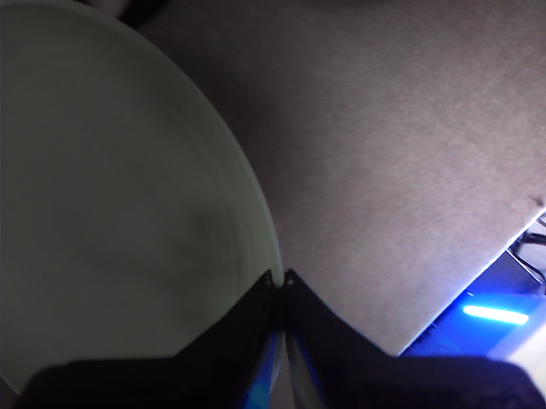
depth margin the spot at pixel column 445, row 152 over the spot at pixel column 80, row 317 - 8.1 centimetres.
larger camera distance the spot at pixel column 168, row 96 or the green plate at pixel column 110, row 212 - The green plate at pixel column 110, row 212.
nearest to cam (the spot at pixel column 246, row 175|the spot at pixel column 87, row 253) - The spot at pixel column 246, row 175.
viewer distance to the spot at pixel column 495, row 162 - 26.6 centimetres.
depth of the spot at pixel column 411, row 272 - 26.3 centimetres.
